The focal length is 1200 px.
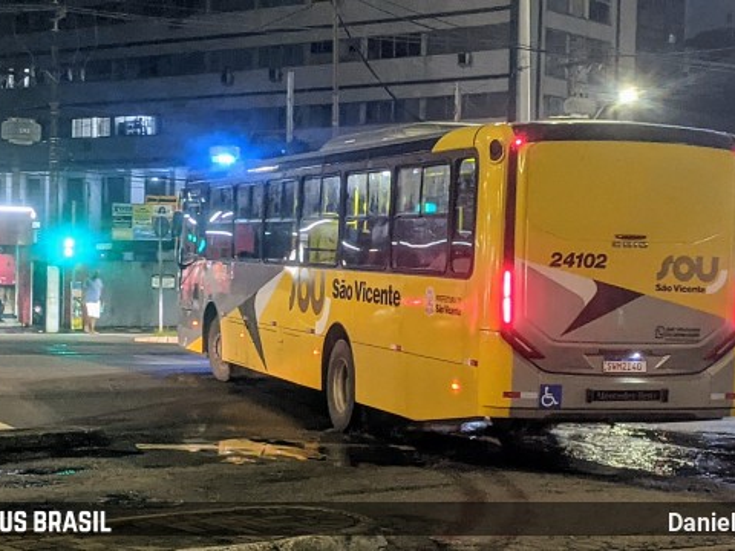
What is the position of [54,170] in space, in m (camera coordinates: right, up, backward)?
(-9.22, 3.09, -35.39)

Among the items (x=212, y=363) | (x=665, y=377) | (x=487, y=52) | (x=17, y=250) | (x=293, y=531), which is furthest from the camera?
(x=487, y=52)

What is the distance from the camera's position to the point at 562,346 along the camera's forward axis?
445 inches

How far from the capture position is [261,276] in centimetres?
1716

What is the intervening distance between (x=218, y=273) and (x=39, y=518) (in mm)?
11059

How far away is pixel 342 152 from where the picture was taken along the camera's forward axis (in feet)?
48.3

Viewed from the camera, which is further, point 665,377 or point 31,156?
point 31,156

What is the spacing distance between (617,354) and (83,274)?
28342 mm

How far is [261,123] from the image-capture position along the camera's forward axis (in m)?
75.7

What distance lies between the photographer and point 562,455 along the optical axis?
12935mm

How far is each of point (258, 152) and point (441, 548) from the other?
13.4 m

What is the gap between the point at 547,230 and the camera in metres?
11.3

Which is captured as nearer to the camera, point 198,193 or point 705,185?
point 705,185

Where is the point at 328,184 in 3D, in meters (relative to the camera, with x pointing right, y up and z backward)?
(-0.49, 1.14, -15.01)

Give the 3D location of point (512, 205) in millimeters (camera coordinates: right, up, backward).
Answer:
(1349, 649, -11194)

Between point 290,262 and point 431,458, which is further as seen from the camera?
point 290,262

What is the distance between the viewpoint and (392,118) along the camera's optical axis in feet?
232

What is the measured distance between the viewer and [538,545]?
815 centimetres

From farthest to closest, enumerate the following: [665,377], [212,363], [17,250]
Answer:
[17,250] > [212,363] > [665,377]

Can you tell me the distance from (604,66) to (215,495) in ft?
148

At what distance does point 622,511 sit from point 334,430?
17.5 feet

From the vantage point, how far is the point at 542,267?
11264 millimetres

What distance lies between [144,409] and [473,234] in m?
6.01
